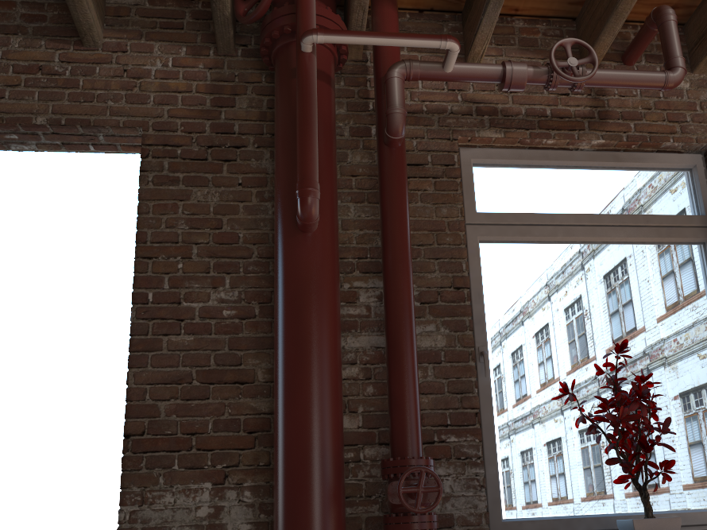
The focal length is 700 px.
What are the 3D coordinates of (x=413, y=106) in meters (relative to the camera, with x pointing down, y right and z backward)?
(-0.74, 0.28, -3.35)

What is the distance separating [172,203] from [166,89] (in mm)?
564

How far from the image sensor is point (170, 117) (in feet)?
10.6

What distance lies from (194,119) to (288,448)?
1.58 meters

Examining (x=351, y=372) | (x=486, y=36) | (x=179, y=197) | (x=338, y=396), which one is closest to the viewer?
(x=338, y=396)

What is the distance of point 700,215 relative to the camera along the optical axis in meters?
3.35

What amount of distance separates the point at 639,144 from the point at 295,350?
2.02m

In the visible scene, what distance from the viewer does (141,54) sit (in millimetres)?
3330

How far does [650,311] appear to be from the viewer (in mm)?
3164

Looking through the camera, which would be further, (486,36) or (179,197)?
(486,36)

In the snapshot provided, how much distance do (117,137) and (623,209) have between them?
2381 mm

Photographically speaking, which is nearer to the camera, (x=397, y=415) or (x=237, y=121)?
(x=397, y=415)

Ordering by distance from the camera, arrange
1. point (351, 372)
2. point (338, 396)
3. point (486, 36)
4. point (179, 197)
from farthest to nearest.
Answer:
point (486, 36) → point (179, 197) → point (351, 372) → point (338, 396)

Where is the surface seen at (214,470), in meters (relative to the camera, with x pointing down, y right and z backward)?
(0.79, -0.53, -2.68)

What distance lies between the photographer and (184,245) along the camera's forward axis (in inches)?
118

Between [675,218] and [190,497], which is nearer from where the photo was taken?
[190,497]

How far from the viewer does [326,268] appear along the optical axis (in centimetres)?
270

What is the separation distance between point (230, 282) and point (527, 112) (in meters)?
1.62

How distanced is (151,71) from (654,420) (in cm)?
274

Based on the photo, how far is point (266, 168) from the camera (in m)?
3.17

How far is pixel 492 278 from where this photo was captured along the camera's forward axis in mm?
3162

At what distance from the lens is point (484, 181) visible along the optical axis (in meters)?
3.34

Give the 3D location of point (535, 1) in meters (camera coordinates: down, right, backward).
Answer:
(-1.27, 0.88, -3.49)
